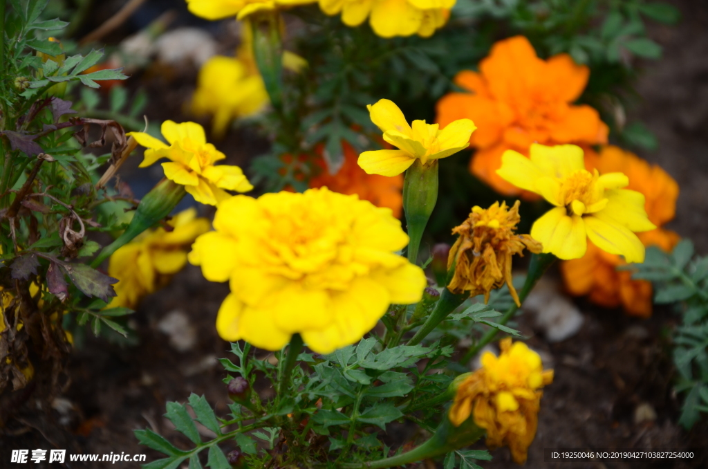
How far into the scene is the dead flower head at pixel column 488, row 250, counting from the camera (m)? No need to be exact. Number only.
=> 0.20
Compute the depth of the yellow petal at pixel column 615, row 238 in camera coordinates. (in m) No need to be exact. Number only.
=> 0.22
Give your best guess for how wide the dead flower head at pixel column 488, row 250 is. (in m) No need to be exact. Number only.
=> 0.02
